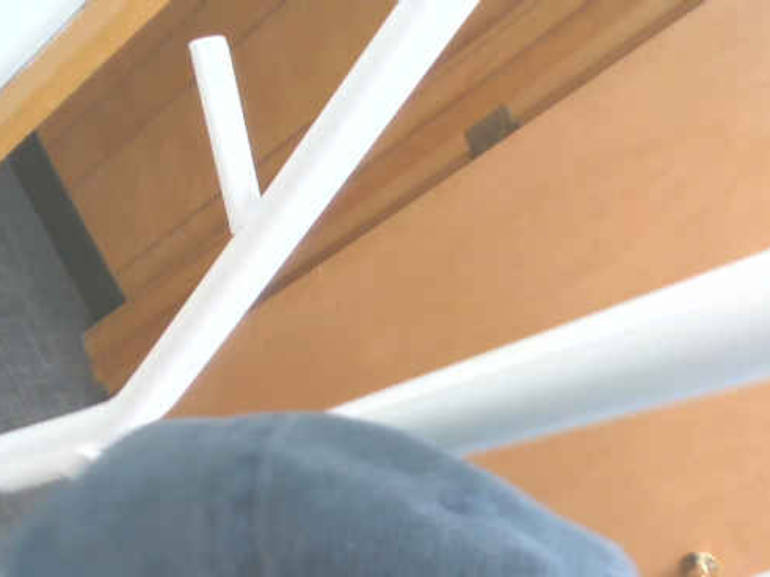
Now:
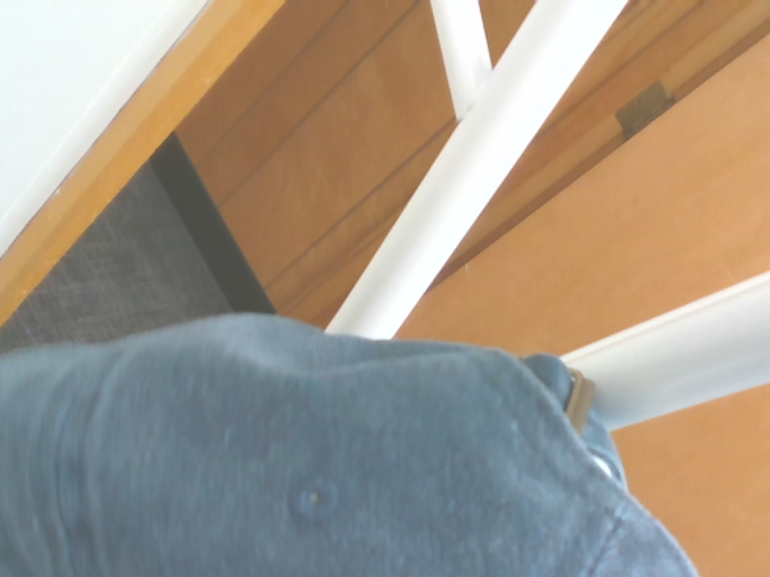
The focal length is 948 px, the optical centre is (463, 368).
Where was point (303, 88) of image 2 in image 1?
[161, 79]
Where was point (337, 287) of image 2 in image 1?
[191, 280]
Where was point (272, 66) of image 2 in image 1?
[129, 55]
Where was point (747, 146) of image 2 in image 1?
[581, 173]
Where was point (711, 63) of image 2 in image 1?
[552, 93]
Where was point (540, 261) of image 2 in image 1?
[390, 266]
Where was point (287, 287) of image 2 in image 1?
[138, 276]
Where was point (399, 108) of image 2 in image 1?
[257, 108]
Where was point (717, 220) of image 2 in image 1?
[553, 239]
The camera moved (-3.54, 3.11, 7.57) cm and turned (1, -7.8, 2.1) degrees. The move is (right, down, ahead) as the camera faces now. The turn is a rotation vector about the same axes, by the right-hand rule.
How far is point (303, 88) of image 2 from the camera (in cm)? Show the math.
In image 1: (161, 79)
Lens distortion: small
Without the rotation = (161, 79) rotated by (-1, 7.8, -2.1) degrees = (290, 115)
Shift in y = 115 - 88 = 27 px
Pixels from centre = 115 - 368 = -253 px
Depth = (focal length * move down - pixels from centre * move ahead) / shift = (948 * 3.11 - (-253) * 7.57) / 27 = (2948.28 - (-1915.21)) / 27 = 4863.49 / 27 = 180.1 cm
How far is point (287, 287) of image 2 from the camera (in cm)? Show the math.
In image 1: (138, 276)
Lens distortion: small
Without the rotation = (138, 276) rotated by (-1, 7.8, -2.1) degrees = (274, 305)
Shift in y = 305 - 287 = 18 px
Pixels from centre = 305 - 368 = -63 px
Depth = (focal length * move down - pixels from centre * move ahead) / shift = (948 * 3.11 - (-63) * 7.57) / 18 = (2948.28 - (-476.91)) / 18 = 3425.19 / 18 = 190.3 cm
